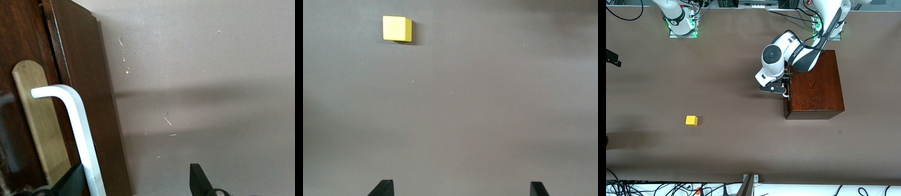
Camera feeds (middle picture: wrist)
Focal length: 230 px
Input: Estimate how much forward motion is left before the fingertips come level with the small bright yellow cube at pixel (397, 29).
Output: 0.363 metres.
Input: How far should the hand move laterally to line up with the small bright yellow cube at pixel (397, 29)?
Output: 0.164 metres to the left.
